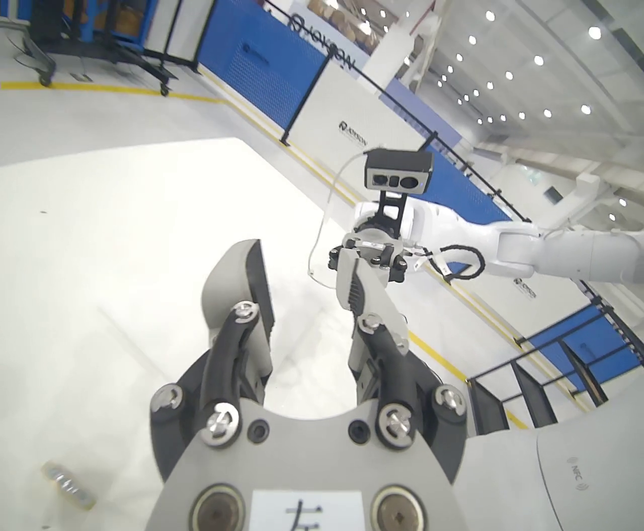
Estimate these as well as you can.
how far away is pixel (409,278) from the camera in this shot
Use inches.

approximately 105.6 inches

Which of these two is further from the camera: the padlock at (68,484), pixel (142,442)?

pixel (142,442)

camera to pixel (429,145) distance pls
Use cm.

approximately 257.2 centimetres

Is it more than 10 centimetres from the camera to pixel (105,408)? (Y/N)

Y

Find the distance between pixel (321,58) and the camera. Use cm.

approximately 245.1 centimetres

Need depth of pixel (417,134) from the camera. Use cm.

approximately 255.8 centimetres

